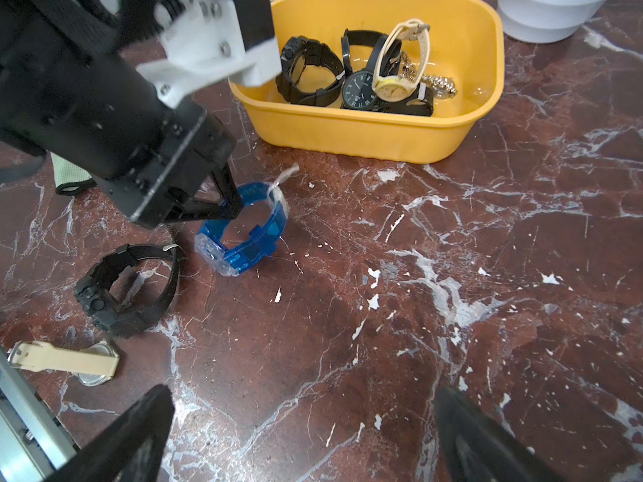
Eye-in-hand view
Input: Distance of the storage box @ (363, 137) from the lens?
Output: 0.257 m
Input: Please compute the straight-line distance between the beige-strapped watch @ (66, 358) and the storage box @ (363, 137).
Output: 0.306 m
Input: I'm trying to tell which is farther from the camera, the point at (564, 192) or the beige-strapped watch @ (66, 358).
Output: the point at (564, 192)
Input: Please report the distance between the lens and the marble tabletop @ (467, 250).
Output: 0.249 m
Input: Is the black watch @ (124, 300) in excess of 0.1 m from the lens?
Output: yes
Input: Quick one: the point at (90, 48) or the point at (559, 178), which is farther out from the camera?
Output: the point at (559, 178)
